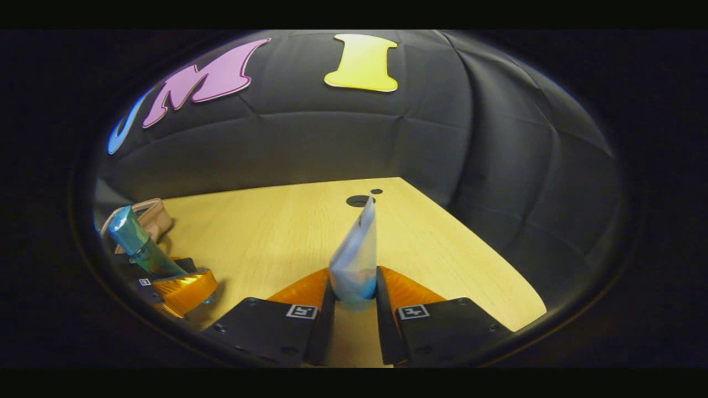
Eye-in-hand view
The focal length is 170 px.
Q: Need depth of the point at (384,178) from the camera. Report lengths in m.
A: 0.503 m.
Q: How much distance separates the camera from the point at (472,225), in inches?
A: 21.6 in.
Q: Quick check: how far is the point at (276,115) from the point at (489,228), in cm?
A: 80.8 cm.
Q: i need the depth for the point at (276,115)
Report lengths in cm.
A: 29.6 cm.
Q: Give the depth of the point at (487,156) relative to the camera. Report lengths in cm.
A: 40.2 cm.
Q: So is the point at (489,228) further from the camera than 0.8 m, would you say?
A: No.
